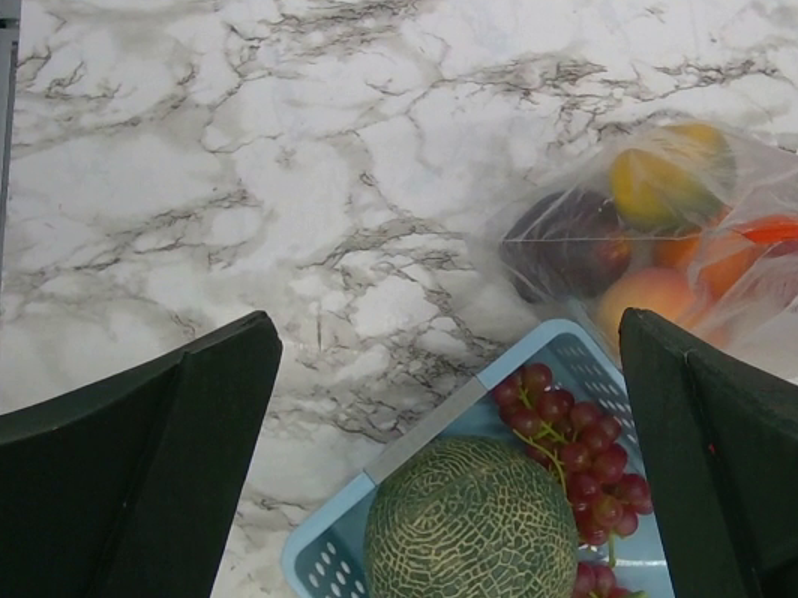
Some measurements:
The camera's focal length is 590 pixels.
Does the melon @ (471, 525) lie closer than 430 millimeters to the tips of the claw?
Yes
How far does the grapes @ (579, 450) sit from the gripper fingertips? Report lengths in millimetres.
Roughly 252 millimeters
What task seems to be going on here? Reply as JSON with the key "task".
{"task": "handling or sorting fruit between a bag and a basket"}
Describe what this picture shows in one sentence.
Two dark gripper fingers reach over a marble-patterned surface holding a light blue basket with a netted green melon and red grapes, next to a clear bag of assorted fruit.
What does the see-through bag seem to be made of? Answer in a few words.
Thin clear plastic
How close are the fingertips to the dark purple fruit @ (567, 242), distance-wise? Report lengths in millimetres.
Roughly 233 millimeters
